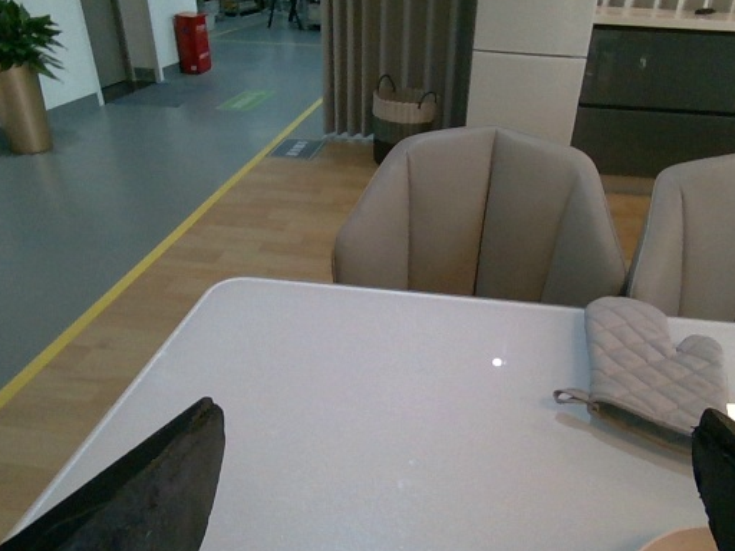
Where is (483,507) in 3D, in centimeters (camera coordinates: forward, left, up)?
(48.4, -10.1, -20.2)

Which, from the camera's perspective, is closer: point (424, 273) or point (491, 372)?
point (491, 372)

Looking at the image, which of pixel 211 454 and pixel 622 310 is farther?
pixel 622 310

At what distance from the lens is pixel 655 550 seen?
410 millimetres

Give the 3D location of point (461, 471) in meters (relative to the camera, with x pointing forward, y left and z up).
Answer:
(0.522, -0.088, -0.183)

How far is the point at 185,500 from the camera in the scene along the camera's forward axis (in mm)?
86

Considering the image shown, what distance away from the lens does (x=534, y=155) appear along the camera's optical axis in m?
0.870

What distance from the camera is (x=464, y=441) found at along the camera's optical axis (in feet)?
1.825

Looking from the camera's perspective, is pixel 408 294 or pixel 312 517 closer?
pixel 312 517

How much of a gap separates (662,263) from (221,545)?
2.340 ft

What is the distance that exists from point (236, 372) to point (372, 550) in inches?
11.39

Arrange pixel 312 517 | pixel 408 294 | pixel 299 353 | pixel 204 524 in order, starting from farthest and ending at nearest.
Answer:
pixel 408 294 > pixel 299 353 > pixel 312 517 > pixel 204 524

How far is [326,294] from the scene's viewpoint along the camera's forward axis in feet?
2.763

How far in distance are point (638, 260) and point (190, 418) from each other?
87.4cm

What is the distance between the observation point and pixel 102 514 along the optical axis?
70 mm

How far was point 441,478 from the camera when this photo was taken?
515 millimetres

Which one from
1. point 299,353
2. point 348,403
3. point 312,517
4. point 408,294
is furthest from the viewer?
point 408,294

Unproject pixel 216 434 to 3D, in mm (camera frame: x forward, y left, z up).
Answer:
(97, 26, -27)

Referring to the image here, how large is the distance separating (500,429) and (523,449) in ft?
0.110

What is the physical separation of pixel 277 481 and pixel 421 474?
0.430 ft

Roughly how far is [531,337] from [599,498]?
0.869ft

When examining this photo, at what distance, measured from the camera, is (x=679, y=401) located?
553 mm

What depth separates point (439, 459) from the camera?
53.6 centimetres
